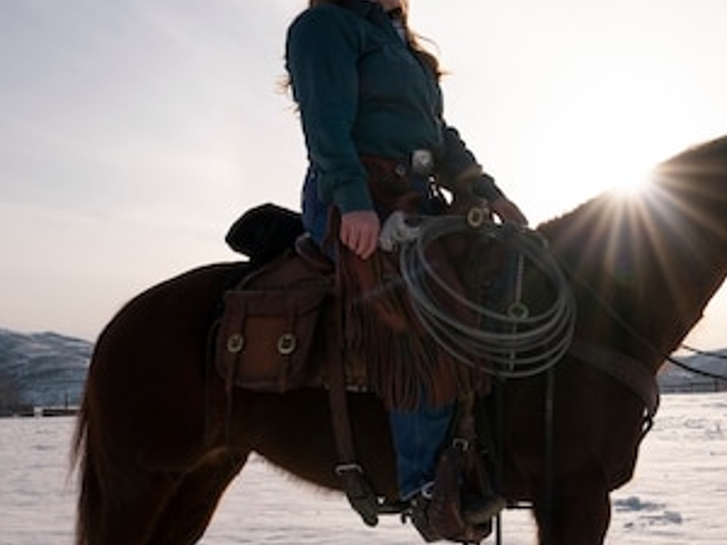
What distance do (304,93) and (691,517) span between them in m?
6.35

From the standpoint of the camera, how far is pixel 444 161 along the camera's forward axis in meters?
3.41

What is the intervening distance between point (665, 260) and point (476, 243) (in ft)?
2.50

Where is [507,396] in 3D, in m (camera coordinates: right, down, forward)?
(0.55, 0.47, 2.85)

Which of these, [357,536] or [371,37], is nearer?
[371,37]

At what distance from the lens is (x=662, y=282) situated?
2.97 m

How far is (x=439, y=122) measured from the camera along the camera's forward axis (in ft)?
11.0

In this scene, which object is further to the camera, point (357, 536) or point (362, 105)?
point (357, 536)

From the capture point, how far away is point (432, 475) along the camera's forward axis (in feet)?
9.16

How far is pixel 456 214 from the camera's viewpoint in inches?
118

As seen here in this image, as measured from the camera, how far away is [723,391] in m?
49.4

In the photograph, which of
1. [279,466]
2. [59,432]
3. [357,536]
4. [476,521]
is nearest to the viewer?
[476,521]

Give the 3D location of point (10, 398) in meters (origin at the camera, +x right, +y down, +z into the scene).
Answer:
(-26.10, 9.60, 59.73)

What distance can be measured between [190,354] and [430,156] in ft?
4.29

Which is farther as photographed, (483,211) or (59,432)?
(59,432)

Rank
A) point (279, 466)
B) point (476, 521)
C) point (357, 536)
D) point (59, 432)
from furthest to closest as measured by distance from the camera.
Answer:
point (59, 432) → point (357, 536) → point (279, 466) → point (476, 521)

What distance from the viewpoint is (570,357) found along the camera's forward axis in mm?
2853

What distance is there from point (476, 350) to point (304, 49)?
127 cm

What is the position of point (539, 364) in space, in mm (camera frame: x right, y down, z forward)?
(652, 339, 2769)

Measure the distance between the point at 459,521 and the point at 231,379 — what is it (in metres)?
1.08

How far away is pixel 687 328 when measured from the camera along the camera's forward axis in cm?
299

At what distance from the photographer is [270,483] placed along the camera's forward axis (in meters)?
12.5

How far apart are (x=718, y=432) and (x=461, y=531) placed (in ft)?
56.3
